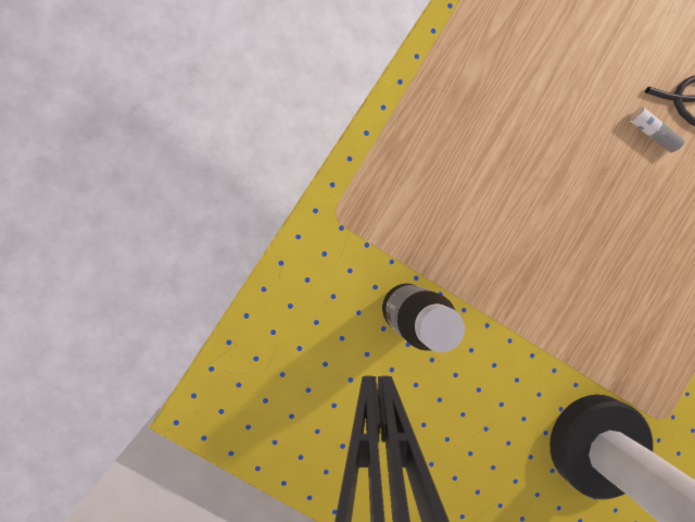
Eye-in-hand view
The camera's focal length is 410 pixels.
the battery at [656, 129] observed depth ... 36.8 cm
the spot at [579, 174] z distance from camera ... 37.5 cm
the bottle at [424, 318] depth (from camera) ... 26.9 cm
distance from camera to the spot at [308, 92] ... 103.2 cm
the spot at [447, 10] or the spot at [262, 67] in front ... the spot at [447, 10]
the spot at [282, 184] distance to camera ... 103.4 cm
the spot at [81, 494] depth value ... 101.0 cm
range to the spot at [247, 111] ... 101.6 cm
